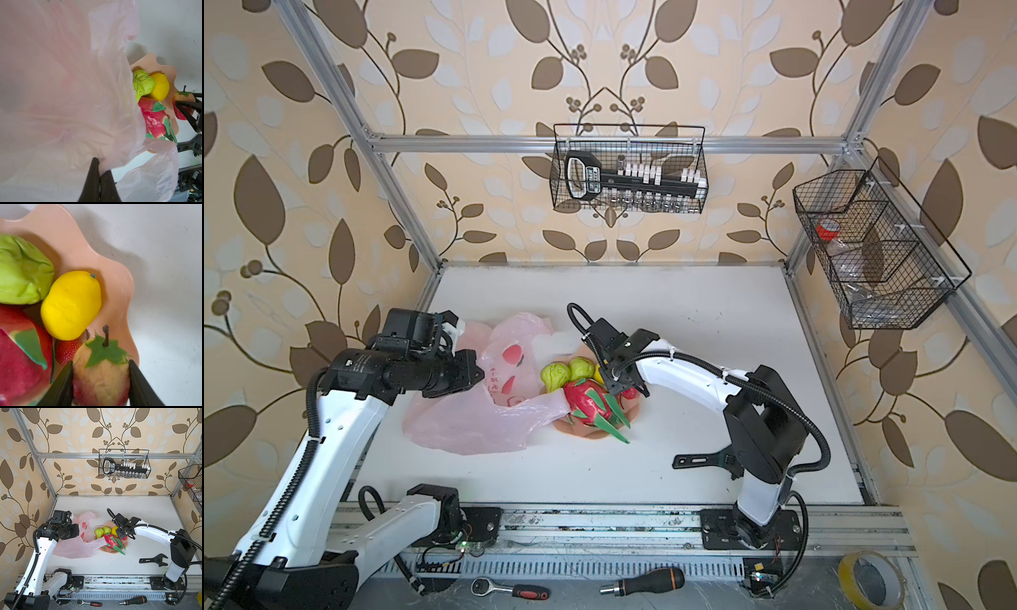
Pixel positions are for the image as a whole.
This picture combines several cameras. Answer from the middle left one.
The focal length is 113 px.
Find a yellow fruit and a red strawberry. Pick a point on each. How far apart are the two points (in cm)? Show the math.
Yellow fruit: pixel (72, 305), depth ≈ 11.5 cm
Red strawberry: pixel (68, 349), depth ≈ 14.2 cm
Difference across the image ≈ 5.4 cm
Depth difference = 14.2 - 11.5 = 2.7 cm
Total distance = √(difference across the image² + depth difference²) = √(5.4² + 2.7²) = 6.0 cm
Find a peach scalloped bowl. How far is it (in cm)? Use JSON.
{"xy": [57, 230], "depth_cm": 12.7}
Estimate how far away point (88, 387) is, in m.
0.073
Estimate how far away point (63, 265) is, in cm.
15.0
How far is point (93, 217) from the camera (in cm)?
17.8
